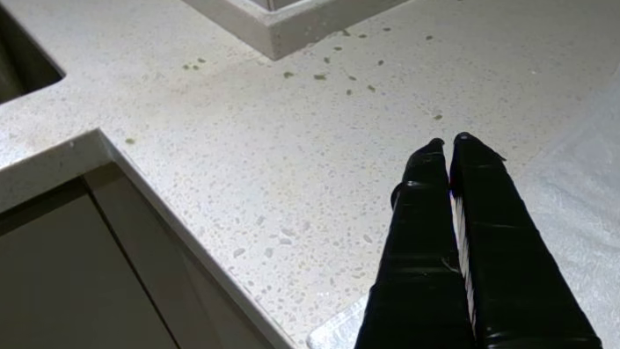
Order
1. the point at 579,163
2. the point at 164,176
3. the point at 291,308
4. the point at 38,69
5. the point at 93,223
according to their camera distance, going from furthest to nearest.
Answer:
the point at 38,69, the point at 93,223, the point at 164,176, the point at 579,163, the point at 291,308

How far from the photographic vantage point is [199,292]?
73.6cm

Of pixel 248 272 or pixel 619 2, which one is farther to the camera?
pixel 619 2

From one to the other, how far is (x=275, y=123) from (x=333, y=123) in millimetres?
51

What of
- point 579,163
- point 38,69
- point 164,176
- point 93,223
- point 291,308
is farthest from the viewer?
point 38,69

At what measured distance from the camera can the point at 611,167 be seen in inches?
16.34

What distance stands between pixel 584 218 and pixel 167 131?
0.357m

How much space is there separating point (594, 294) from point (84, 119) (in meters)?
0.456

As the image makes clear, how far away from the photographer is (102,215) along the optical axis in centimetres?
61.1

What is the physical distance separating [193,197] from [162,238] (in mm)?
214

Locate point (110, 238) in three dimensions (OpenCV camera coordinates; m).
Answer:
(-0.200, 0.066, 0.633)

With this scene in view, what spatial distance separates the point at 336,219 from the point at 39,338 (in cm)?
39.0

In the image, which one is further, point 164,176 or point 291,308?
point 164,176

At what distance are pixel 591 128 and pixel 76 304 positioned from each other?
1.782 feet

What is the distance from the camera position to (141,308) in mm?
708

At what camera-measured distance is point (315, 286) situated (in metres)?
0.385

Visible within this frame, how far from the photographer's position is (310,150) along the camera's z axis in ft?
1.598

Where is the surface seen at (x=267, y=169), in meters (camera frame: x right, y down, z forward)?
(-0.032, -0.004, 0.477)

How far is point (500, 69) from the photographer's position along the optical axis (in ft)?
1.778

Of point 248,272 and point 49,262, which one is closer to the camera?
point 248,272

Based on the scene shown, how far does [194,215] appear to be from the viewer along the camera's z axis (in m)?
0.451

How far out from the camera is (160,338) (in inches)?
29.74

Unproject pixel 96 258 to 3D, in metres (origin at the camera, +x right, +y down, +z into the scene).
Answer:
(-0.215, 0.087, 0.635)
